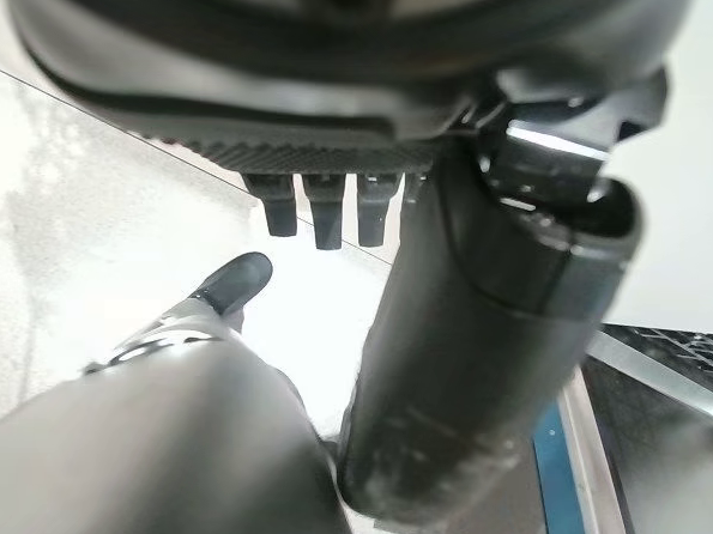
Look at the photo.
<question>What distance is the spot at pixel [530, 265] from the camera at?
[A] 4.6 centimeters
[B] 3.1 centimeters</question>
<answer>[A]</answer>
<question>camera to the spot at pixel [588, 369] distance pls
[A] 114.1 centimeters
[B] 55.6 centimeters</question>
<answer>[B]</answer>
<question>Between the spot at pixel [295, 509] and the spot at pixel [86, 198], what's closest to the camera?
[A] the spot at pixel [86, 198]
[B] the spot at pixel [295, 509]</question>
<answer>[B]</answer>
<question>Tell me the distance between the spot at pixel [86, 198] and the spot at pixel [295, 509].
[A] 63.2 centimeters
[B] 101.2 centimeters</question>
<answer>[A]</answer>
